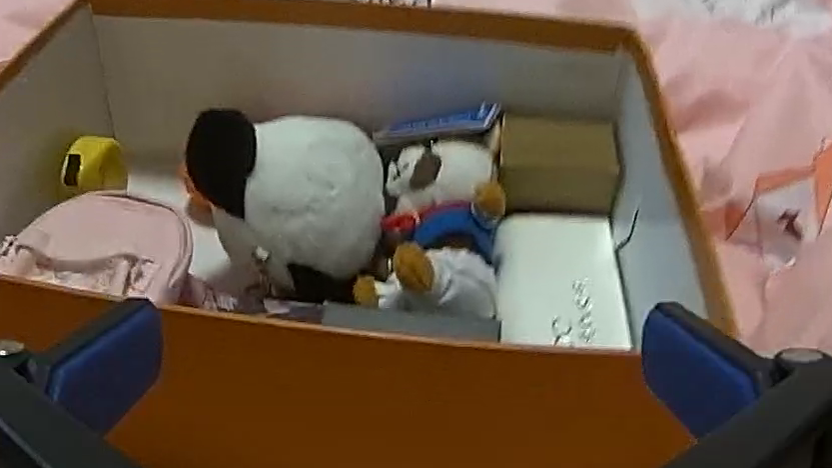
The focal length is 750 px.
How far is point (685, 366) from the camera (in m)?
0.118
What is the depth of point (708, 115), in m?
0.441
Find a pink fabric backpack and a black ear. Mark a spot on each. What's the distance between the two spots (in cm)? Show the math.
Pink fabric backpack: pixel (109, 242), depth ~ 29.9 cm
Black ear: pixel (220, 147), depth ~ 31.8 cm
Offset in the image plane ~ 6.1 cm
Depth offset = 31.8 - 29.9 = 1.9 cm
Straight-line distance = sqrt(offset in the image plane**2 + depth offset**2) = sqrt(6.1**2 + 1.9**2) = 6.4 cm
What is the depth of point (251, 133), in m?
0.319
